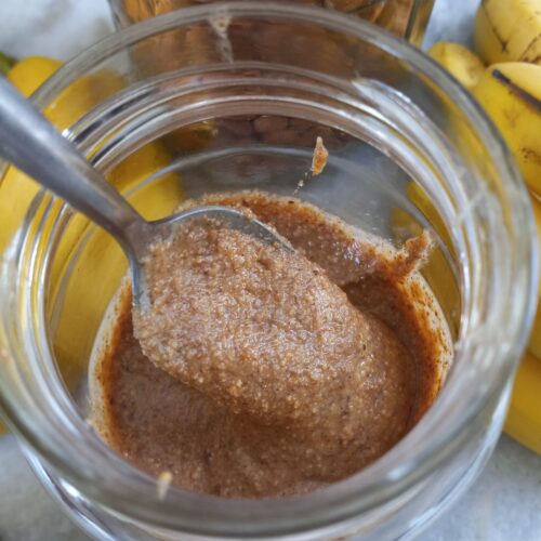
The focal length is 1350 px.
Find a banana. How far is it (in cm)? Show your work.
Pixel: (458, 62)
Endpoints: (434, 43), (479, 78)
Apparent size = √((479 - 434)² + (78 - 43)²) = 57 px
True size ≈ 2.2 cm
Distance = focal length · true size / apparent size = 1350 · 2.2 / 57 = 52.1 cm
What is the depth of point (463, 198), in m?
0.408
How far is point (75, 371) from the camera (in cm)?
45.5
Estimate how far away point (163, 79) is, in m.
0.445
